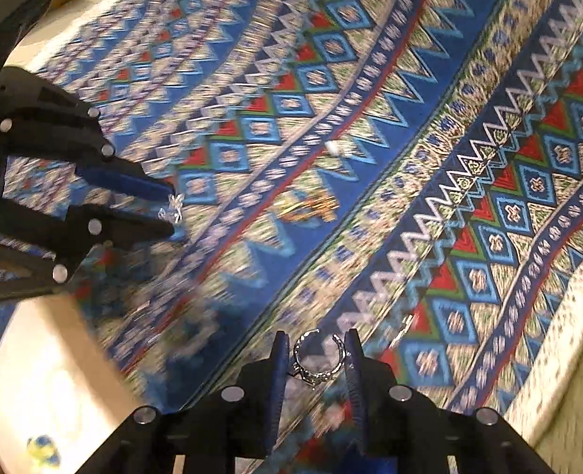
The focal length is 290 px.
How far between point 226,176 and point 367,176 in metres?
0.114

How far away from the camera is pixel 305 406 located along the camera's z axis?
0.165m

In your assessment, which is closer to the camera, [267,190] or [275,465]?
[275,465]

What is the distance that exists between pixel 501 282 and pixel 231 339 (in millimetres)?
211

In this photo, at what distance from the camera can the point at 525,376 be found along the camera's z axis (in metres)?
0.154

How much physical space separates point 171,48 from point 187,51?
3.5cm

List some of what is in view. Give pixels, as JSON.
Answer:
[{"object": "open silver ring", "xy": [316, 358]}]

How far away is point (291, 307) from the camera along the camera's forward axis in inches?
7.50

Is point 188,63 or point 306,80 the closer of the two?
point 306,80

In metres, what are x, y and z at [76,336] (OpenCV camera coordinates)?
(-0.187, 0.078, 0.187)

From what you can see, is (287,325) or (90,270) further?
(90,270)

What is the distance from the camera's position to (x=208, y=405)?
7.0 cm

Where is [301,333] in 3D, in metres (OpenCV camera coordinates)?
(0.006, 0.063, 0.184)

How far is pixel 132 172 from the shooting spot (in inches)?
6.12

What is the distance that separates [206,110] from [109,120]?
0.133m

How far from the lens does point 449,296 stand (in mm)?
185

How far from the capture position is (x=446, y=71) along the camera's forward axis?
0.622 feet

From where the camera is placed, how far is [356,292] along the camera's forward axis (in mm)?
192
